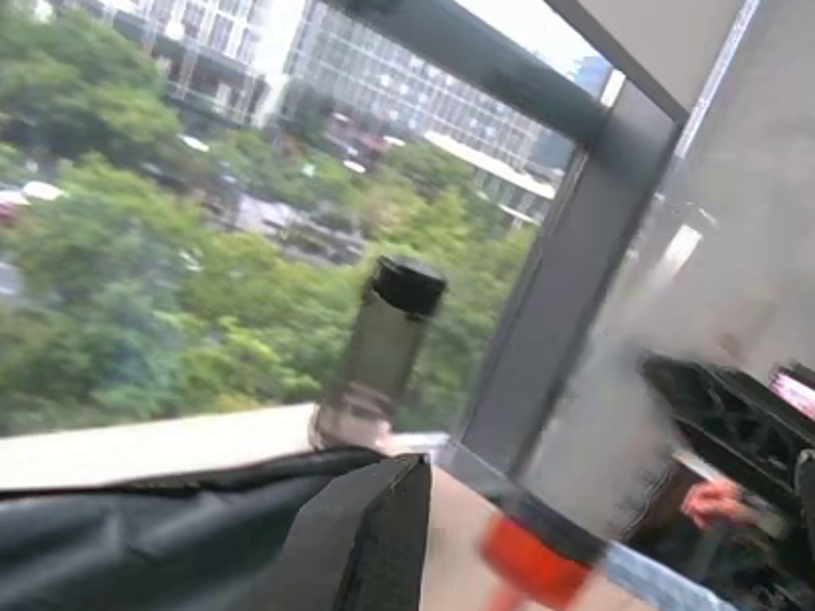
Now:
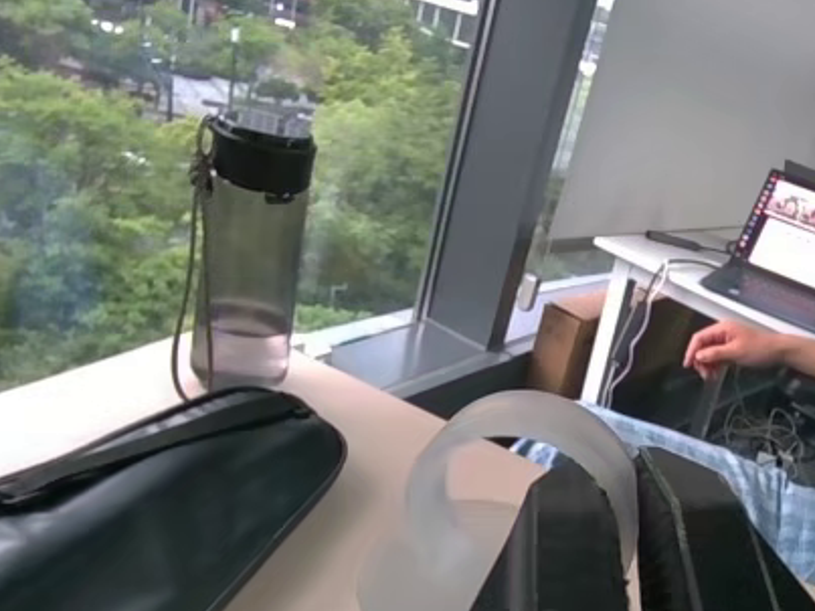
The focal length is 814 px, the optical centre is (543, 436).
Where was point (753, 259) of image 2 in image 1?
hidden
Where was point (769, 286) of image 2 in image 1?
hidden
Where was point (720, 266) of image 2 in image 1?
hidden
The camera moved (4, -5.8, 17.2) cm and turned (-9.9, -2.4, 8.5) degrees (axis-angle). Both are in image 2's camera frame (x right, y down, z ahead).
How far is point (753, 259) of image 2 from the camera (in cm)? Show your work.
In image 1: hidden, so can't triangulate
Depth by eye ≈ 132.1 cm
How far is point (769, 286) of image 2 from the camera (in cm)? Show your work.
In image 1: hidden, so can't triangulate
Depth by eye ≈ 127.5 cm
